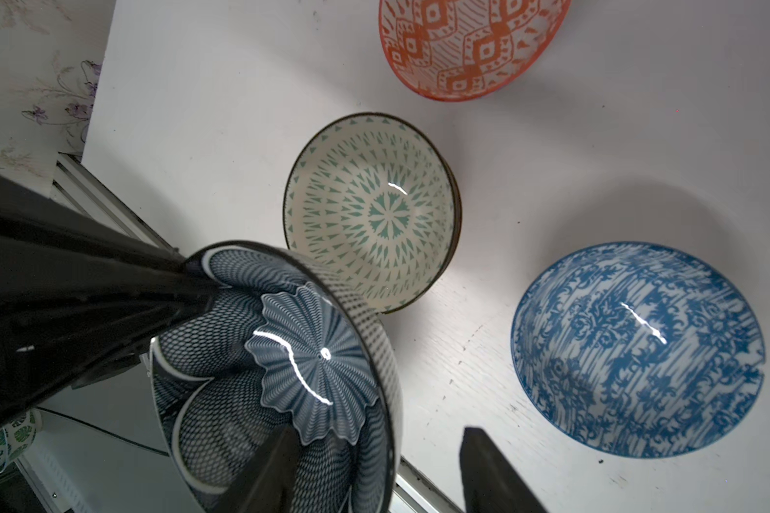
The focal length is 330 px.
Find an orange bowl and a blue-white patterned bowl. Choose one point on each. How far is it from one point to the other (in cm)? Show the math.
Orange bowl: pixel (468, 23), depth ≈ 24.5 cm
Blue-white patterned bowl: pixel (640, 350), depth ≈ 22.0 cm
Difference across the image ≈ 24.7 cm
Depth difference = 24.5 - 22.0 = 2.5 cm
Straight-line distance = √(difference across the image² + depth difference²) = √(24.7² + 2.5²) = 24.8 cm
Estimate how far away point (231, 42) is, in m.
0.34
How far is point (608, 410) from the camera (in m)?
0.21
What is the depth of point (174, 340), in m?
0.14
